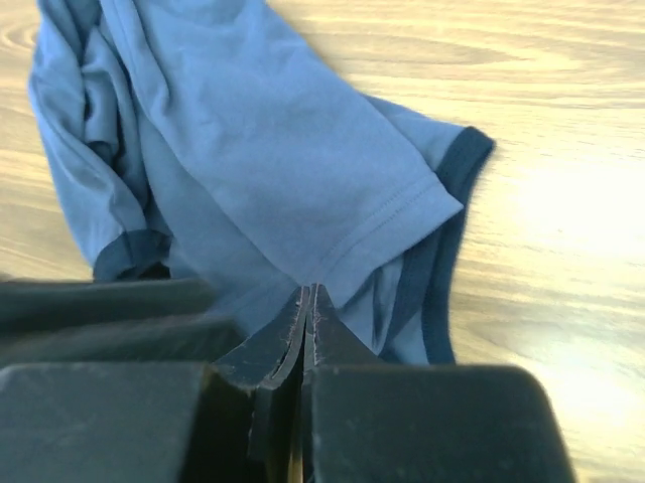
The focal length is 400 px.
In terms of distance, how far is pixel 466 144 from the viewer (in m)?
0.194

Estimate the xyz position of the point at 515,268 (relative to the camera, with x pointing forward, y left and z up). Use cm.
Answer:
(20.8, -10.1, -1.3)

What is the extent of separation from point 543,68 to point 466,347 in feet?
0.493

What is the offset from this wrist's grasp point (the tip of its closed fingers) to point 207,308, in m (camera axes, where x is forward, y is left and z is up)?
(0.029, 0.047, -0.010)

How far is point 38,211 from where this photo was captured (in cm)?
31.3

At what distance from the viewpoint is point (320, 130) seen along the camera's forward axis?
0.204 meters

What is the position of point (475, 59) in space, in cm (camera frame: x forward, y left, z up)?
(20.7, -7.9, 9.7)

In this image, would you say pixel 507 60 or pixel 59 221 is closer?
pixel 507 60

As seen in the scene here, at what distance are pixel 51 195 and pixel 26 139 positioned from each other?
0.168 ft

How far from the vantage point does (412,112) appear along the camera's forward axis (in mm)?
211

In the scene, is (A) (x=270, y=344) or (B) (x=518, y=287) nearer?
(A) (x=270, y=344)

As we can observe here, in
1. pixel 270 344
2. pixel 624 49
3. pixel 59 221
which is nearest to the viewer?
pixel 270 344

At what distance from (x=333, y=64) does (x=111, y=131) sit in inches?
4.97

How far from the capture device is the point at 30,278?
321 mm

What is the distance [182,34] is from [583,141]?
0.210m

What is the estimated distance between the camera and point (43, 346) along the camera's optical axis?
0.105m

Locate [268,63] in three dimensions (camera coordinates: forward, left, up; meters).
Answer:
(0.205, 0.029, 0.094)

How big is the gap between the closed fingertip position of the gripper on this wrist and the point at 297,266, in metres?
0.054

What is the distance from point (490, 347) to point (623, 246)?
8.2cm

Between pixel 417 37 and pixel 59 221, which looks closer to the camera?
pixel 417 37

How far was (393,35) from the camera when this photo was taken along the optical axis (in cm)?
21.9

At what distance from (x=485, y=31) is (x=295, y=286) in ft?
0.543

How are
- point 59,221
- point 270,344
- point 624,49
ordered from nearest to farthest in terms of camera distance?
point 270,344
point 624,49
point 59,221

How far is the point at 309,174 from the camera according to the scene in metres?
0.197

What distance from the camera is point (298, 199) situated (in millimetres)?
194

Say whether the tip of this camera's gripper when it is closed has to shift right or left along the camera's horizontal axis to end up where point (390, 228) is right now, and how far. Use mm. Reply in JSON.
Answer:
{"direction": "right", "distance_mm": 37}

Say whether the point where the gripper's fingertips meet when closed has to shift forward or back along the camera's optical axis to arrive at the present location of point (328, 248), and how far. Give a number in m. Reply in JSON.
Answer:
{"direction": "forward", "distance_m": 0.050}
